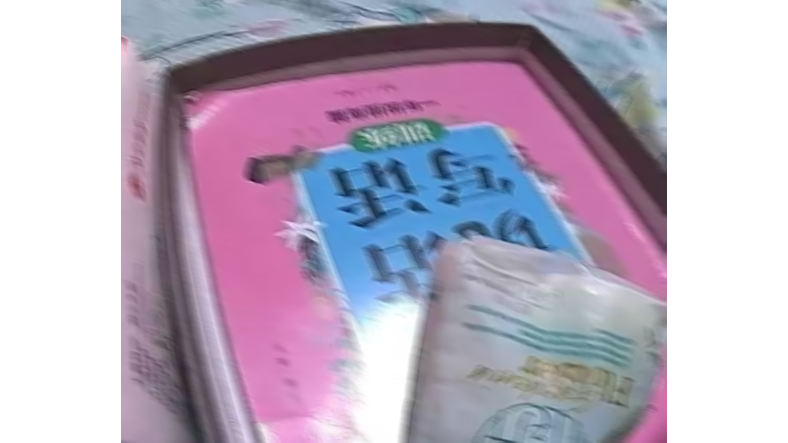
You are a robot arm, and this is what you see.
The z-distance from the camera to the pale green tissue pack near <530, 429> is four inches.
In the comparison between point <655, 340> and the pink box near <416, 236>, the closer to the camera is point <655, 340>.
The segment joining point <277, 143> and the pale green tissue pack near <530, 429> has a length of eight inches.
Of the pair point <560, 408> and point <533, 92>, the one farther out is point <533, 92>.
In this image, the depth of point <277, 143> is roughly ten inches.
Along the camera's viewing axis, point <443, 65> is twelve inches out.
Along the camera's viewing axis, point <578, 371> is four inches out.
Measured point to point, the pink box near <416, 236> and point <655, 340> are six inches apart.
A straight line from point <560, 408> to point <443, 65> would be ten inches long.
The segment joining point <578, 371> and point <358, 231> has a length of six inches.
